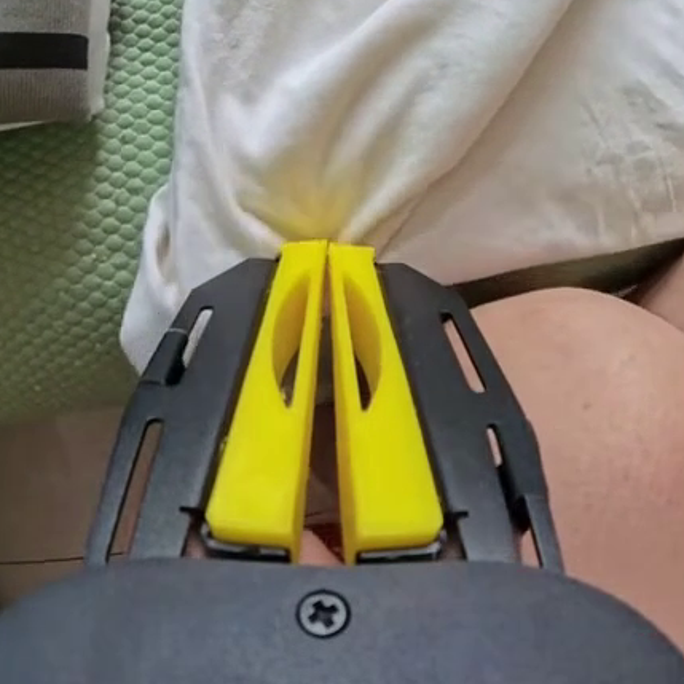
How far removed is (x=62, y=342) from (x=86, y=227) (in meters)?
0.04

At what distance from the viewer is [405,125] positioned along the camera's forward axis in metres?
0.13

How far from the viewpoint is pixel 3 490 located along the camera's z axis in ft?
1.52

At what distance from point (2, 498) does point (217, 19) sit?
60.7 cm

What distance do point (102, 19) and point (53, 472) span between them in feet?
1.77

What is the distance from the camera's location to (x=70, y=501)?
48.8cm

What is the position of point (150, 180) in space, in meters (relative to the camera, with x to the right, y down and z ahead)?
(-0.067, -0.055, 0.141)

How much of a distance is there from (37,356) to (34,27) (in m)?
0.12

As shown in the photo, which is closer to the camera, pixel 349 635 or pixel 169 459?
pixel 349 635

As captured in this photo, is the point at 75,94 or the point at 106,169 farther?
the point at 106,169

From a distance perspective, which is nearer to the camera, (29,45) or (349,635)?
(349,635)

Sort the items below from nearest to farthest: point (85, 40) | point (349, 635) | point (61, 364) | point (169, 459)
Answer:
point (349, 635), point (169, 459), point (85, 40), point (61, 364)

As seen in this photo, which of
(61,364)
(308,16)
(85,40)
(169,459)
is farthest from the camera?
(61,364)

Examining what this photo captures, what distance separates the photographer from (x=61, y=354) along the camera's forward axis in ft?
0.50

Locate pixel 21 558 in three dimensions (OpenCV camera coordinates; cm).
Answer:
(-41.3, 30.1, 46.7)

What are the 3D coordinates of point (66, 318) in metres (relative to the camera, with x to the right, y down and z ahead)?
(-0.100, -0.006, 0.145)

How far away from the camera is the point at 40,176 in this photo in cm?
13.0

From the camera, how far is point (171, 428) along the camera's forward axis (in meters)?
0.08

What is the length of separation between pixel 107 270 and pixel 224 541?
0.373 feet

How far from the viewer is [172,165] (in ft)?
0.43

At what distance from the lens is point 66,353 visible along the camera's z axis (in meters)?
0.15

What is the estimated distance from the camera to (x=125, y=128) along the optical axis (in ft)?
0.45

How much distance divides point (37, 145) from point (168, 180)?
0.06 m
